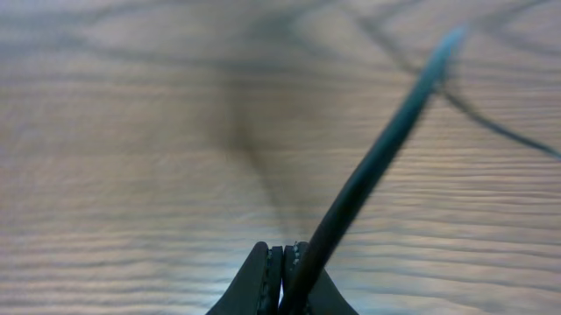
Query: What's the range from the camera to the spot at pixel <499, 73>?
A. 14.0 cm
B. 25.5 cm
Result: B
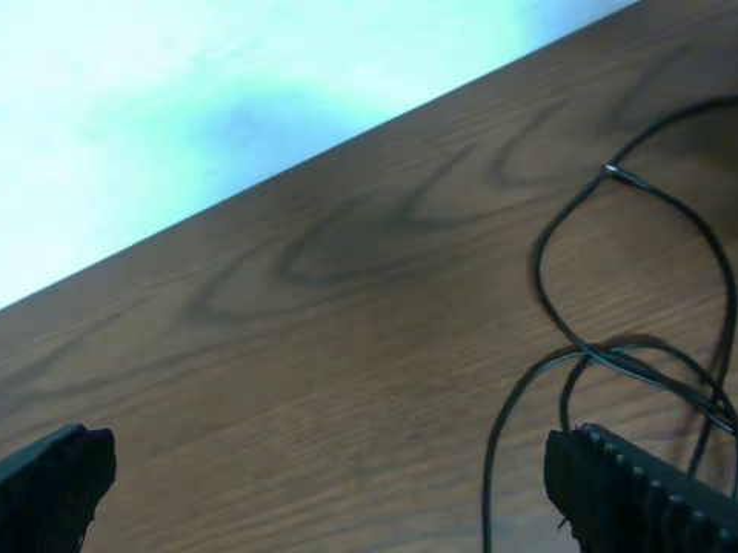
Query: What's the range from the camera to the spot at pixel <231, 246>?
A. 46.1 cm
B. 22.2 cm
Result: A
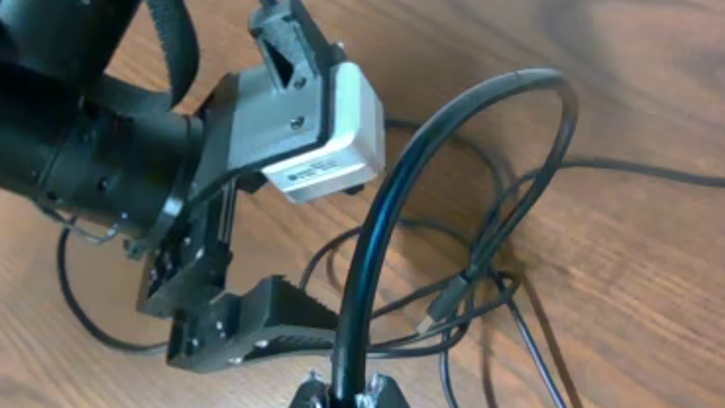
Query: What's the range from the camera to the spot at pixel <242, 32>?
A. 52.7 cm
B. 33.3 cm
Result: A
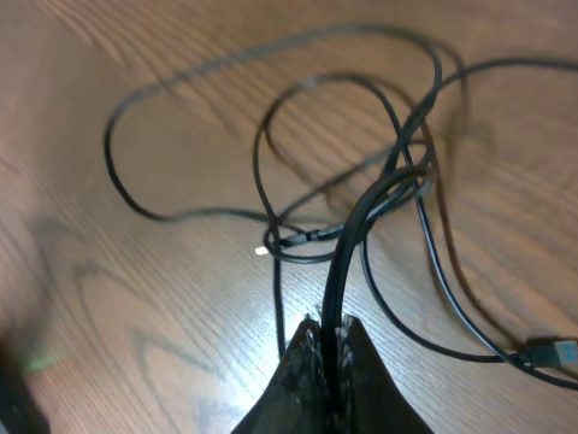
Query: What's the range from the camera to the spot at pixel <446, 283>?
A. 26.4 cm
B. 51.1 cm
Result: A
